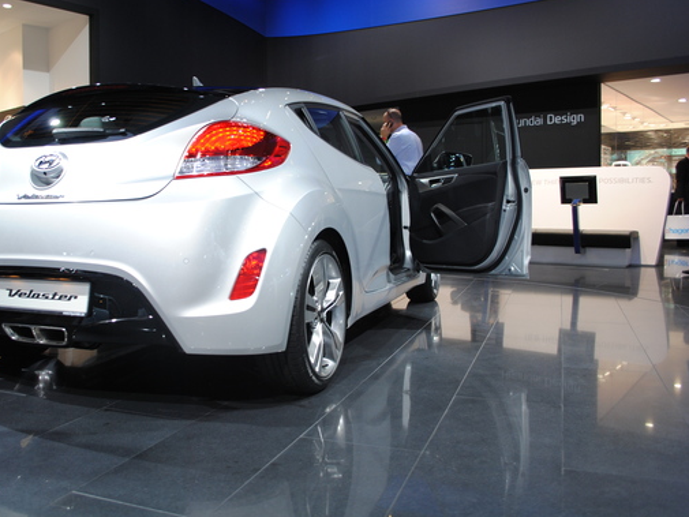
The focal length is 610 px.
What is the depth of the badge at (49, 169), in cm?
221.9
